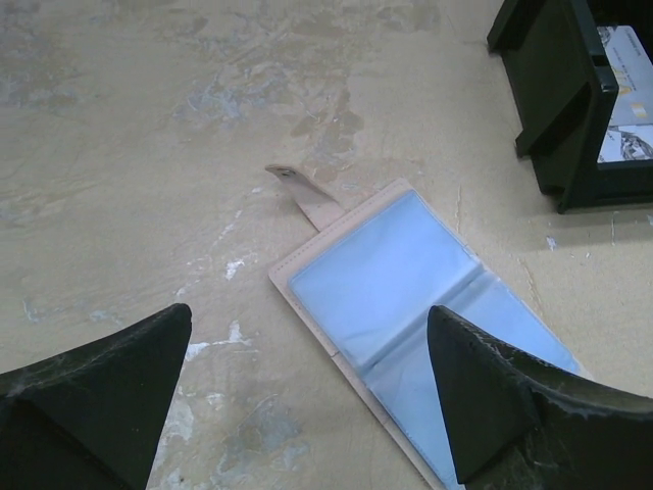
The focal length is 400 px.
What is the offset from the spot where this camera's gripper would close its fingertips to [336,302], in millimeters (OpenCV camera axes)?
(11, 4, 65)

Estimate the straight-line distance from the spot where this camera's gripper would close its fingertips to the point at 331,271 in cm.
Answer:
7.3

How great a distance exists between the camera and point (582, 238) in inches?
9.59

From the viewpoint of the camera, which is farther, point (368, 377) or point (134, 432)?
point (368, 377)

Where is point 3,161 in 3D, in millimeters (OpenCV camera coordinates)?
(-205, -54, 245)

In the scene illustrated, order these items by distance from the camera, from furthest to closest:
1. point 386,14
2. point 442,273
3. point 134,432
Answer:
point 386,14, point 442,273, point 134,432

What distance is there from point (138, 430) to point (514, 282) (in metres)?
0.206

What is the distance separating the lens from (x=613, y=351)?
8.67 inches

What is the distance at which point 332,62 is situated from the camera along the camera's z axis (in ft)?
0.930

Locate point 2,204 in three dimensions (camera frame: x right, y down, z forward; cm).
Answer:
(-19.7, -2.6, 23.5)

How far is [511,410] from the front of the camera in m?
0.082

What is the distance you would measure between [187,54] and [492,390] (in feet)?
0.955

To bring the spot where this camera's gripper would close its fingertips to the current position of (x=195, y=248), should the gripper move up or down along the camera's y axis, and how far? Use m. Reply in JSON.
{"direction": "up", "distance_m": 0.025}

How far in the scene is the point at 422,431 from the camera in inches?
7.74

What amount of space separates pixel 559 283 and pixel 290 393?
0.168 meters

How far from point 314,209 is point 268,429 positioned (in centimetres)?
12.4

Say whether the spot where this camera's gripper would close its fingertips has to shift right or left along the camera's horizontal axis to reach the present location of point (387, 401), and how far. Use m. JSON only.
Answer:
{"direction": "right", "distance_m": 0.037}

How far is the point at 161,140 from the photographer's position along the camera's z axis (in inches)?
10.03

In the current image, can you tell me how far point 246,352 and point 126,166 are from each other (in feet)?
0.459

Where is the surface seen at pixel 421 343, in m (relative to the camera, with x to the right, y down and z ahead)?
(0.048, 0.051, 0.213)

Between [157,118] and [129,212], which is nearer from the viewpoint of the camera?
[129,212]

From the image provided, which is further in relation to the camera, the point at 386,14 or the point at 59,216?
the point at 386,14

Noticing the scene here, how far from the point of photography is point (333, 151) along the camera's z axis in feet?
0.844

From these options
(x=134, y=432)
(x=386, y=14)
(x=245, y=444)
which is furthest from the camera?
(x=386, y=14)

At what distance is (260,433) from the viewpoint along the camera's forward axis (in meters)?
0.198

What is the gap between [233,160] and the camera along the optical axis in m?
0.252

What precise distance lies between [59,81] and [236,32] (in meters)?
0.126
